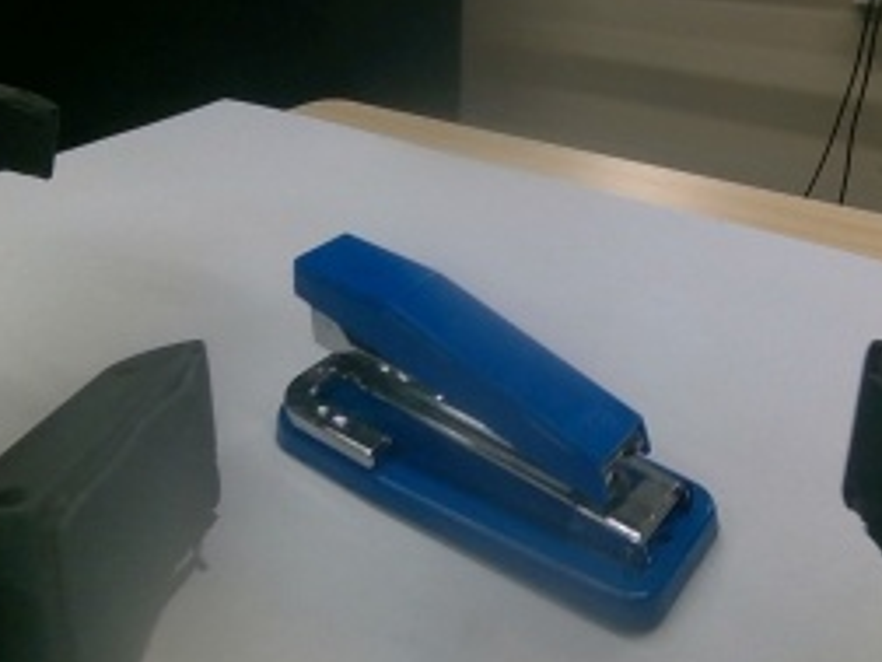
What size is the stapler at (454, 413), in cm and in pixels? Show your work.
Actual size: about 12.8 cm
Edges: (317, 338), (704, 550)
Size in the image = sqrt((704 - 317)^2 + (550 - 338)^2) = 441 px
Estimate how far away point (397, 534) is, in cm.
21.0
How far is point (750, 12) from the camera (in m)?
1.28
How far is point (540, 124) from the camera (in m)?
1.60
